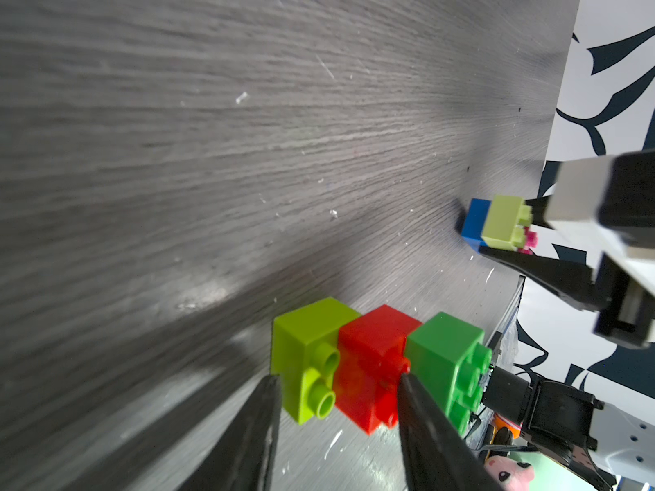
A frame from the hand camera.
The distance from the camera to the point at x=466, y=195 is 8.8in.
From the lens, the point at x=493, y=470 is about 25.5in away.
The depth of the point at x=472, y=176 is 8.8in.
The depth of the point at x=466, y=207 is 9.0in.
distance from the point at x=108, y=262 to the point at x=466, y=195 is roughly 9.2in
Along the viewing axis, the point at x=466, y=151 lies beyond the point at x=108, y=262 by 5.3in.
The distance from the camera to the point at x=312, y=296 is 4.5in.
